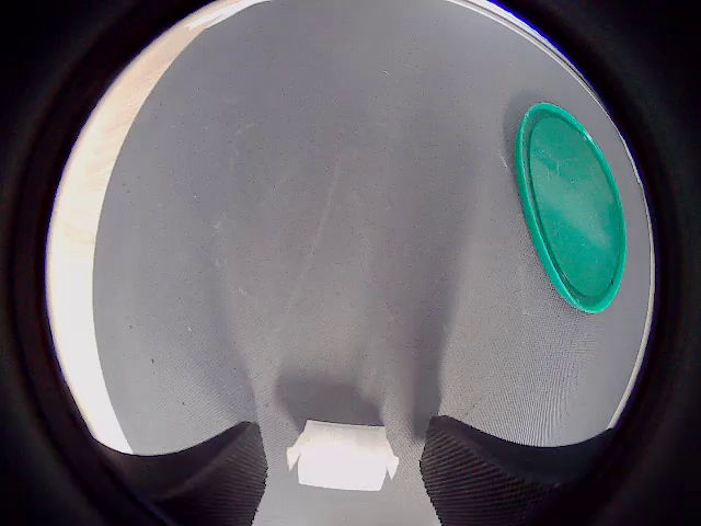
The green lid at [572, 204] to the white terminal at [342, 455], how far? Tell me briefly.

The green lid at [572, 204] and the white terminal at [342, 455] are 0.111 m apart.

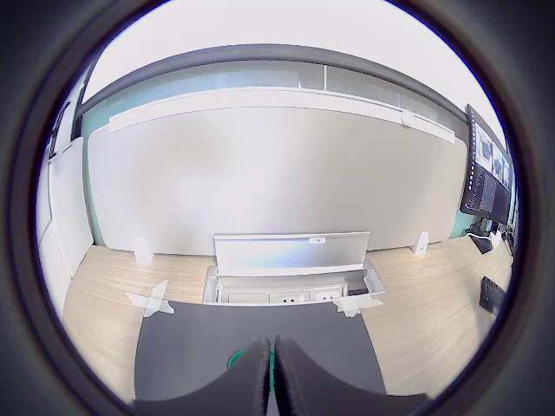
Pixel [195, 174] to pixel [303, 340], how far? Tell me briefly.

Pixel [195, 174] and pixel [303, 340] are 0.327 m apart.

